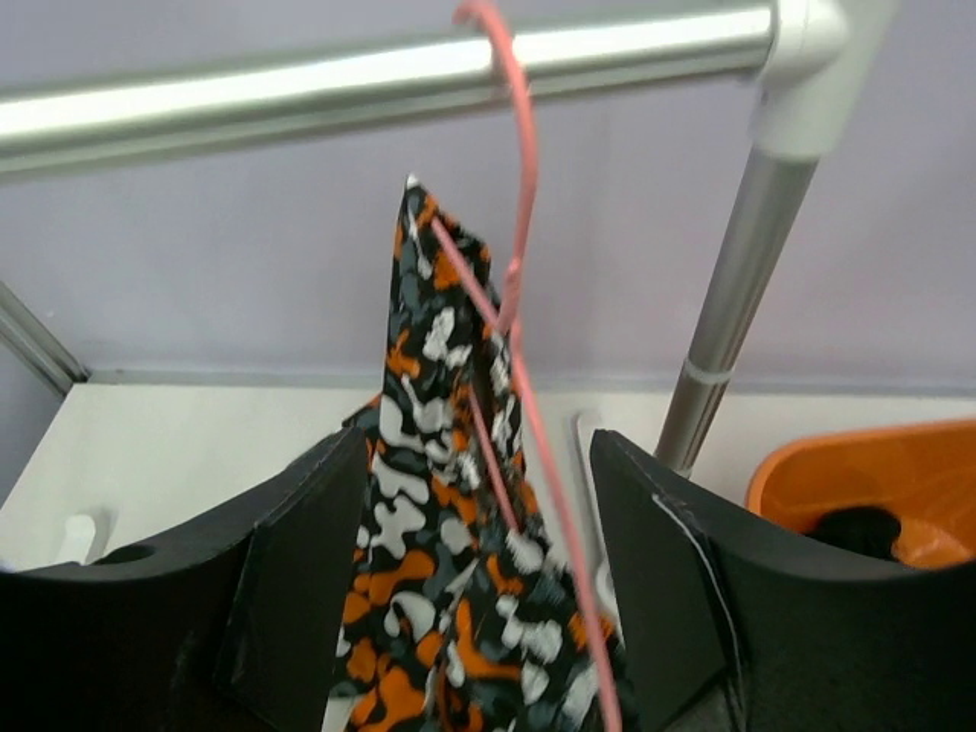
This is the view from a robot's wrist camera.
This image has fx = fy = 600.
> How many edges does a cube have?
A cube has 12 edges.
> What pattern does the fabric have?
Camouflage-like blotches
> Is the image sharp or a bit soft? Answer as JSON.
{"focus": "a bit soft"}
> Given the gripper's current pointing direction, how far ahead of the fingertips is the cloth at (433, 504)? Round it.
Approx. 16 cm.
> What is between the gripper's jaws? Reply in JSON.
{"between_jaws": "patterned fabric item with a pink cord"}
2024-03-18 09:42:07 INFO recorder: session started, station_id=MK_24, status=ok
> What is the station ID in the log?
MK_24
